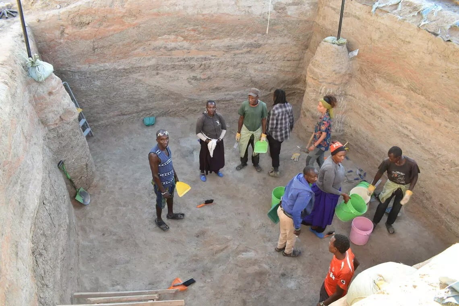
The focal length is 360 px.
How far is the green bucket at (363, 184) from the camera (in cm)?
495.7
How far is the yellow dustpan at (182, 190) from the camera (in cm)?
480.1
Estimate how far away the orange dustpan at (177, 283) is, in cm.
421.9
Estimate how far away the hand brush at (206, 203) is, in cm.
537.1
